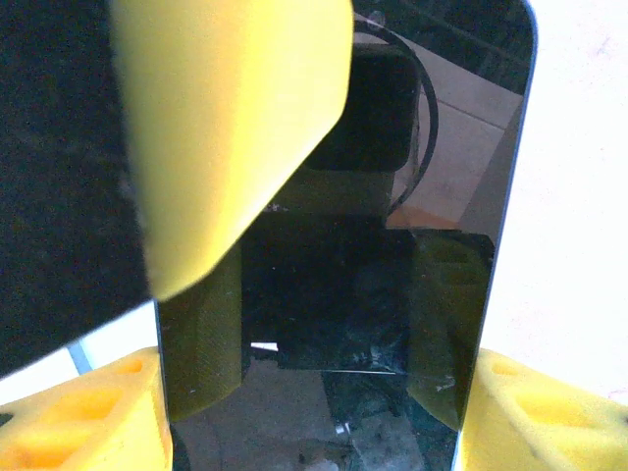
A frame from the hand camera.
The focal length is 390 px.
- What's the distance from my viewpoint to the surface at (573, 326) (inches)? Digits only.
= 5.6
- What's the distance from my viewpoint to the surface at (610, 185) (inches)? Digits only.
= 5.1
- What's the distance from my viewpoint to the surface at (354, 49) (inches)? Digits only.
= 2.9
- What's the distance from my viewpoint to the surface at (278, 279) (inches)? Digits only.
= 3.5
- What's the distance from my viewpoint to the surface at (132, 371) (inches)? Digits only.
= 3.3
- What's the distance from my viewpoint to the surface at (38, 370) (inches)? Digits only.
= 8.5
